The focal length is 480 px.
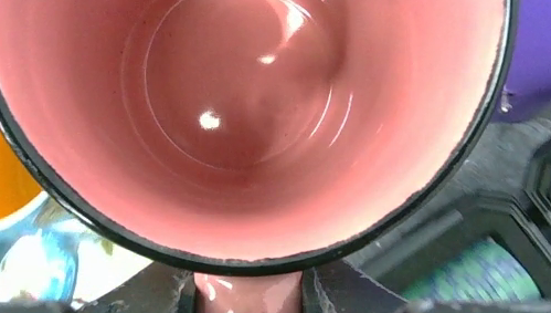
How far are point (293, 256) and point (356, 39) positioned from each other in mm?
70

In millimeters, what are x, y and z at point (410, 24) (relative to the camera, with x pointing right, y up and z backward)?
(30, 29, -108)

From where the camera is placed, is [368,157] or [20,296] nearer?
[368,157]

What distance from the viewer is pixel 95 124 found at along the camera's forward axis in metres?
0.10

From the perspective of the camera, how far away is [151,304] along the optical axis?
0.07 meters

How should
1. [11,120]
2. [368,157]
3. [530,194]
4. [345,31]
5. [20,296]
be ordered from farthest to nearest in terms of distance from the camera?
[20,296] > [530,194] > [345,31] > [368,157] > [11,120]

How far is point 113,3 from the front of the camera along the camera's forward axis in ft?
0.38

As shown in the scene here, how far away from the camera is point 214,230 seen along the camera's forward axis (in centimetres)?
9.7

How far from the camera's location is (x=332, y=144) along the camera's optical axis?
134 millimetres

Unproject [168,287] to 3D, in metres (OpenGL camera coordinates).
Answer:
(-0.019, -0.023, -0.083)

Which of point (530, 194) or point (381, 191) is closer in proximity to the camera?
point (381, 191)

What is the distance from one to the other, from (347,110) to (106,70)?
6.6 centimetres

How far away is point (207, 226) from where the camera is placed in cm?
9.8

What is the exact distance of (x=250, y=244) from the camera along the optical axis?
8.8cm

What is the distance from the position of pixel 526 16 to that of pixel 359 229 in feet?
0.55

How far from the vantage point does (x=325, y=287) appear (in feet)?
0.28

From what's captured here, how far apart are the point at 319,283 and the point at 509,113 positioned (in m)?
0.24

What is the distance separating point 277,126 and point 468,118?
69mm

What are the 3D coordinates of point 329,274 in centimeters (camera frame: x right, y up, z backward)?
(1.0, -2.2, -9.1)

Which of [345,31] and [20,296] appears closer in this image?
[345,31]

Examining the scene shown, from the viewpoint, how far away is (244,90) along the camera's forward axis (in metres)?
0.14

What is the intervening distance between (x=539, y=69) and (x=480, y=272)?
10.3 cm

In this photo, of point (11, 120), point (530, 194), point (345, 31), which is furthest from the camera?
point (530, 194)
